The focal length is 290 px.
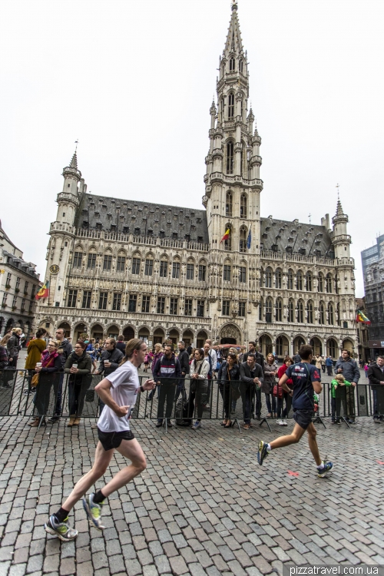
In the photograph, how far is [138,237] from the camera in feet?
125

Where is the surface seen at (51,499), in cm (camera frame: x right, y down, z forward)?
(-176, 266, 369)

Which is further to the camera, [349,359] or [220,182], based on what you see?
[220,182]

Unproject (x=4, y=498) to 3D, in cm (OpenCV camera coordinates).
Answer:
(-236, 265, 367)

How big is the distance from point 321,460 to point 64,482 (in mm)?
4004

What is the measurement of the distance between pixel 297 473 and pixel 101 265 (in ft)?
113

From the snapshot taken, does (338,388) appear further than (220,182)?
No

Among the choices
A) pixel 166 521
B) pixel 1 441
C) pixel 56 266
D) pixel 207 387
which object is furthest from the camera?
pixel 56 266

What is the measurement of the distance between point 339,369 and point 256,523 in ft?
22.2

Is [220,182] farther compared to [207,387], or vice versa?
[220,182]

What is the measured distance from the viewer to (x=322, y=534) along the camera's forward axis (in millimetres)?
3244

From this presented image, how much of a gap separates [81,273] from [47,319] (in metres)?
6.73

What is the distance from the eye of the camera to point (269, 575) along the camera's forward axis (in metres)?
2.63

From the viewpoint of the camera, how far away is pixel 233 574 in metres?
2.62

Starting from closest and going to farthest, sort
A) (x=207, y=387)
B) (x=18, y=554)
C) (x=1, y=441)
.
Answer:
(x=18, y=554), (x=1, y=441), (x=207, y=387)

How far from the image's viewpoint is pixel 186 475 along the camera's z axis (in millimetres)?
4574

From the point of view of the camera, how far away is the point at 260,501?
12.8ft

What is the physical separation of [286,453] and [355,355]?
3666 cm

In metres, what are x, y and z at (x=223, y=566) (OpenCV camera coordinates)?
(0.29, 2.59, 2.72)

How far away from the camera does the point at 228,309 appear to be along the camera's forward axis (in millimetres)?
37938

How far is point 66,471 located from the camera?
14.5ft

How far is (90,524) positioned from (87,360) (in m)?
4.02

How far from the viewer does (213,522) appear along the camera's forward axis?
339 cm
